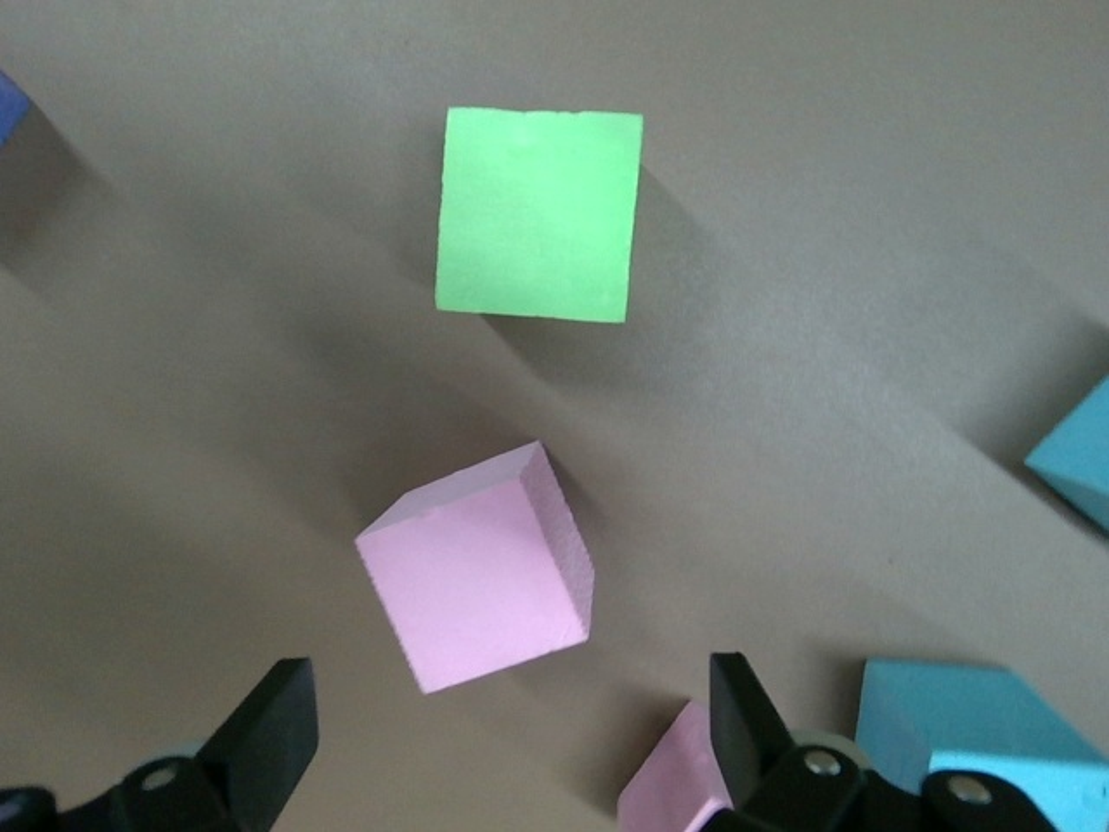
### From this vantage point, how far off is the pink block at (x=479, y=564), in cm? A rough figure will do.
22 cm

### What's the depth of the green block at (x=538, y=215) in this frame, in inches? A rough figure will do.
8 in

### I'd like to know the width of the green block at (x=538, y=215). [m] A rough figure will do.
0.06 m

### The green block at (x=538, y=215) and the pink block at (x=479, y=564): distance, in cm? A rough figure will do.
11 cm

